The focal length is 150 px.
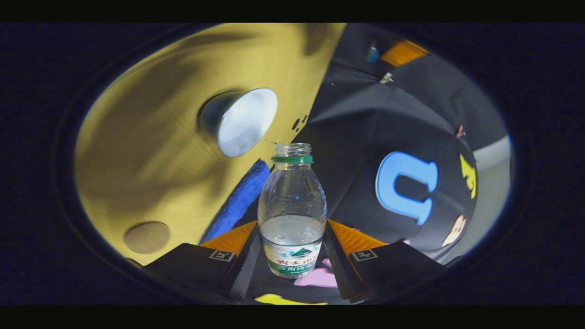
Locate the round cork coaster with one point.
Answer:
[146, 237]

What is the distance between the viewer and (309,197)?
11.5cm

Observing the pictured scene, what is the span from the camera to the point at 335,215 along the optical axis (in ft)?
1.806

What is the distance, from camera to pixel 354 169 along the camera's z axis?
662mm

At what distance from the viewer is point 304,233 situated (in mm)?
109

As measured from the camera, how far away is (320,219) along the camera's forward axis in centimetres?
11.6

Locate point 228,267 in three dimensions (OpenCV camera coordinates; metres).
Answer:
(-0.034, 0.062, 0.058)

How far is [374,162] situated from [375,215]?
0.280 meters

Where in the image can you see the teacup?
(240, 122)

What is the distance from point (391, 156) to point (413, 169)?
0.463 ft

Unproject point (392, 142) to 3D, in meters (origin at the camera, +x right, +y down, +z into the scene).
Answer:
(0.484, -0.134, 0.622)

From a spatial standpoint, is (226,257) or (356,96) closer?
(226,257)

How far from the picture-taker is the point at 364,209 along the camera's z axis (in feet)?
1.741

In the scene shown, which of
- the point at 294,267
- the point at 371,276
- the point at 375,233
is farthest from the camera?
the point at 375,233

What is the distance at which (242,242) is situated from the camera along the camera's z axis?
0.318 feet

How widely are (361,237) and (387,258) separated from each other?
0.127ft

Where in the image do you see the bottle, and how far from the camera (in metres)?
[292,201], 0.113 metres

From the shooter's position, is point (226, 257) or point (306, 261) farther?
point (306, 261)

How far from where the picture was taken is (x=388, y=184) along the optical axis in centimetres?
56.7

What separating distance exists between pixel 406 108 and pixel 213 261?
3.080 feet
